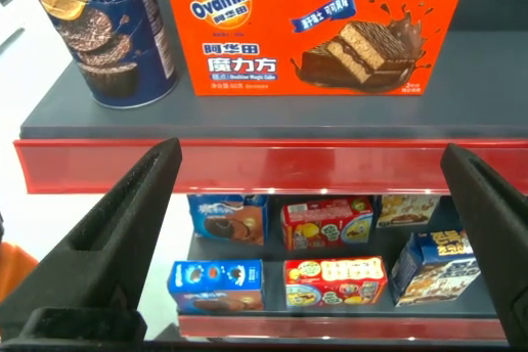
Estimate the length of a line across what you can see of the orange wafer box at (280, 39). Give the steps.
Actual size ≈ 17.4 cm
Endpoints: (180, 39), (443, 39)
Size in pixels = 443 - 180 = 263 px
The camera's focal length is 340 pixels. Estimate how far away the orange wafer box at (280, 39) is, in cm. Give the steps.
Distance = focal length × actual size / size in pixels = 340 × 17.4 / 263 = 22.5 cm
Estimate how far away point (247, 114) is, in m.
0.240
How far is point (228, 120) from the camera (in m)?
0.237
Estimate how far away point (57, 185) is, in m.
0.252
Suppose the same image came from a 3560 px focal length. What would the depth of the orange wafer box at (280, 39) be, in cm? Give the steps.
Distance = focal length × actual size / size in pixels = 3560 × 17.4 / 263 = 235.5 cm
